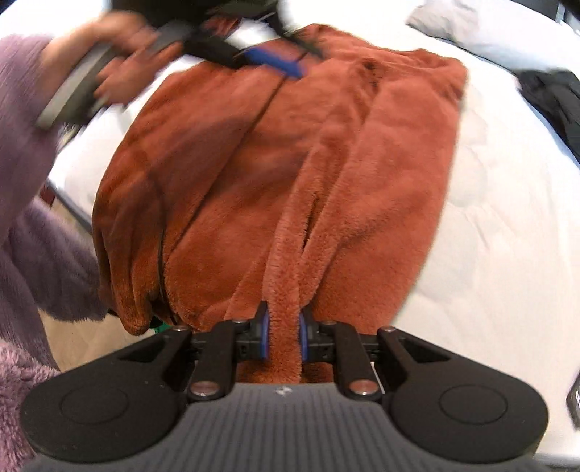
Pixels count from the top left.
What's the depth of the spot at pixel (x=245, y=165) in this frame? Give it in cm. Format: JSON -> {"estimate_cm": 23.6}
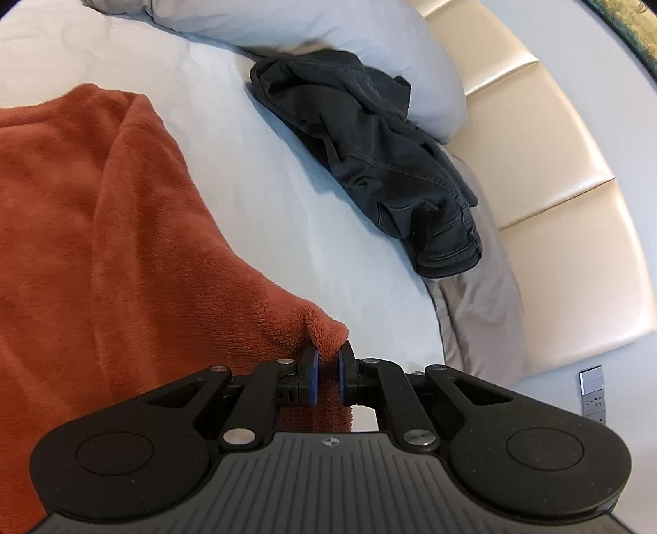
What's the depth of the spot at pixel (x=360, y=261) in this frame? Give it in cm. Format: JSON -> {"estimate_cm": 40.3}
